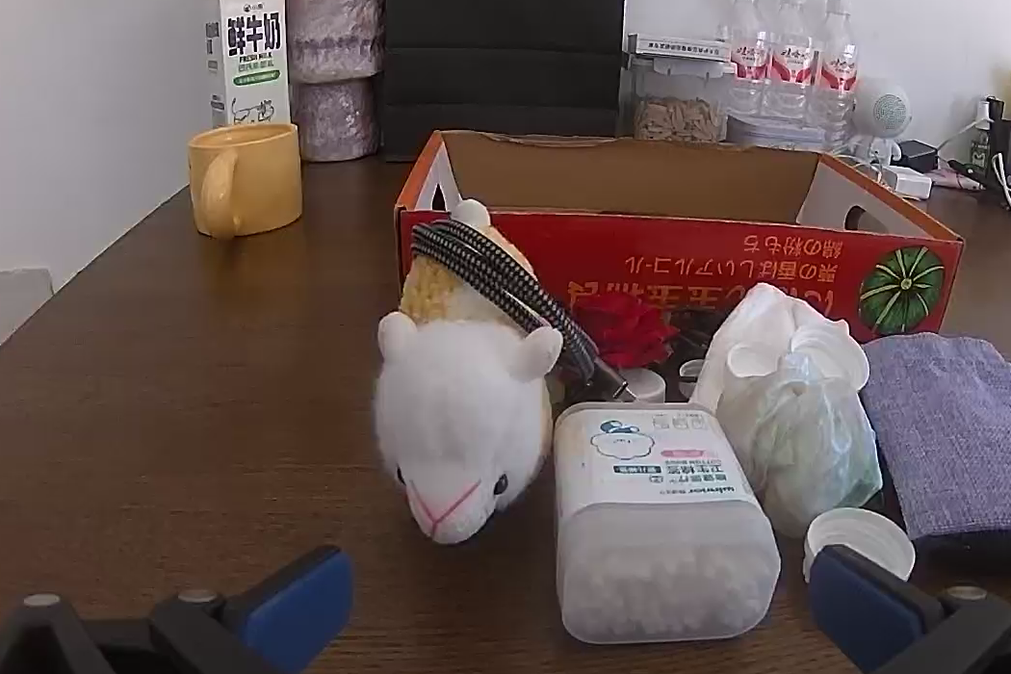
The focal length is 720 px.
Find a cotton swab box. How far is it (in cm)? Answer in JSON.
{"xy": [655, 522], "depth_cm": 20.5}
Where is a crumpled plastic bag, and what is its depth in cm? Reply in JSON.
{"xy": [799, 406], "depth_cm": 24.7}
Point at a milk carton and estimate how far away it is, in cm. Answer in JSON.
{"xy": [247, 40], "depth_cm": 61.0}
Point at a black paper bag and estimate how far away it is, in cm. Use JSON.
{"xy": [505, 12], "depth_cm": 68.7}
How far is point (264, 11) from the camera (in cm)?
60.8
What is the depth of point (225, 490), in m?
0.265
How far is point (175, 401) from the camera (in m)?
0.317
